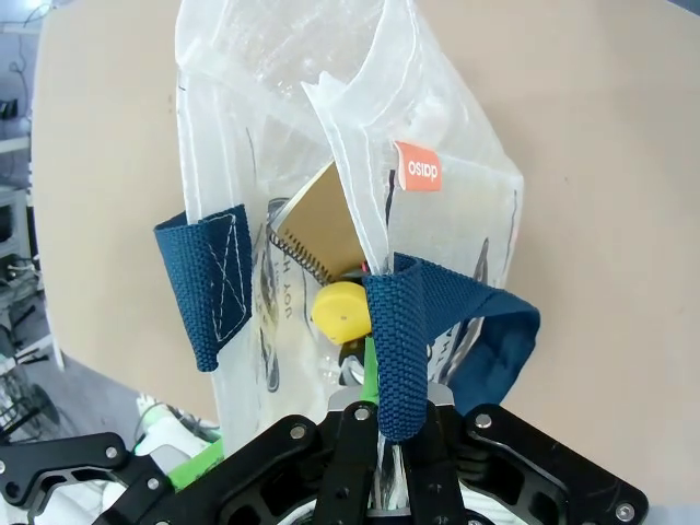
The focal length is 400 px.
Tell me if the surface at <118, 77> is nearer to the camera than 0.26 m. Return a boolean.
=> false
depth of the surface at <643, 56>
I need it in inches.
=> The z-distance from the camera to the surface at <643, 56> is 9.8 in.
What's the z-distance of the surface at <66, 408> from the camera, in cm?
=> The surface at <66, 408> has a depth from the camera of 181.1 cm.
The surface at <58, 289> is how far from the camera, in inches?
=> The depth of the surface at <58, 289> is 20.5 in.
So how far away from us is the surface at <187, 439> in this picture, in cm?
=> The range from the camera to the surface at <187, 439> is 70.1 cm.
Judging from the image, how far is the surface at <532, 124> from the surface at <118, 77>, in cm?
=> The straight-line distance between the surface at <532, 124> and the surface at <118, 77> is 45.6 cm.
